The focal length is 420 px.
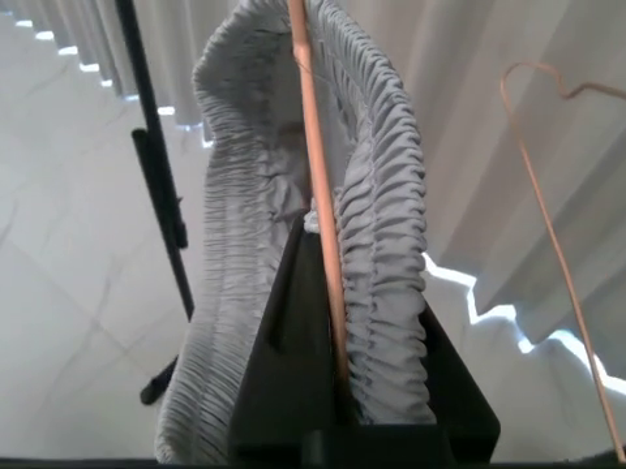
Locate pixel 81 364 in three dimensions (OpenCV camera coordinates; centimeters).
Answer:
(-63.1, 35.3, 112.3)

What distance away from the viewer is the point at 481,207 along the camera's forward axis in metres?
1.170

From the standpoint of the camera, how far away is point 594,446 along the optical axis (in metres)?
1.128

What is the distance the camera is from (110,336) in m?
1.177

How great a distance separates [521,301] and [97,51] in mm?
1888

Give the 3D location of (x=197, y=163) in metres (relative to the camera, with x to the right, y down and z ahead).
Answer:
(-0.451, -0.279, 1.636)

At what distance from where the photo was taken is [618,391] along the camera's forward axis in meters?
1.216

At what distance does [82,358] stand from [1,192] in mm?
742

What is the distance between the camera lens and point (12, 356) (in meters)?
1.109

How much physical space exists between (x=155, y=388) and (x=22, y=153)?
1108mm

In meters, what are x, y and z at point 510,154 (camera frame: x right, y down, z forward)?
(0.475, -0.194, 1.026)

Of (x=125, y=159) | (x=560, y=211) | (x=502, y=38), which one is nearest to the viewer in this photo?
(x=502, y=38)

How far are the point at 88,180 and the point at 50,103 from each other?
0.521 m

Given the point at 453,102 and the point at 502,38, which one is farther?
the point at 453,102

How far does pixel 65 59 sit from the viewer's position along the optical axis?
6.400 ft

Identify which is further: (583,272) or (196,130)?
(196,130)

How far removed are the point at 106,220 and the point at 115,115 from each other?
0.579m

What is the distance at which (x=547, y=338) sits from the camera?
4.177ft

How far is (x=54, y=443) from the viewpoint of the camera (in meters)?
0.998

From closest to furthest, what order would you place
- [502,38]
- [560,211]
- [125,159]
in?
1. [502,38]
2. [560,211]
3. [125,159]

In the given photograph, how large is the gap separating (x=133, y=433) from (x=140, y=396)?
0.292ft

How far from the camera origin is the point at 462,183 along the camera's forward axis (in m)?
1.164

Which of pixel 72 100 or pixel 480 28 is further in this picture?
pixel 72 100
